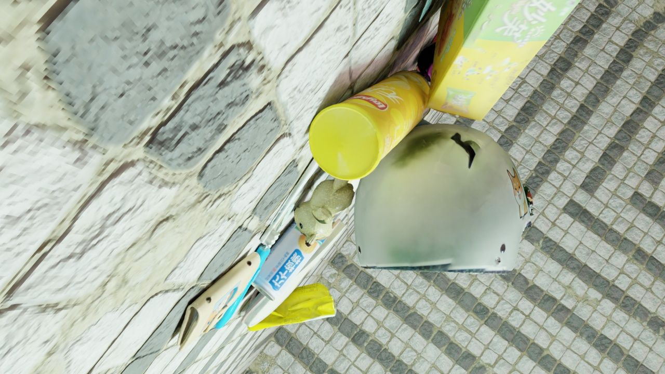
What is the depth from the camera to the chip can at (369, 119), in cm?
51.4
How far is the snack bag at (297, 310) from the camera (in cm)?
92.4
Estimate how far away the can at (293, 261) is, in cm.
68.8
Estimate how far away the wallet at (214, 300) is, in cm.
54.7
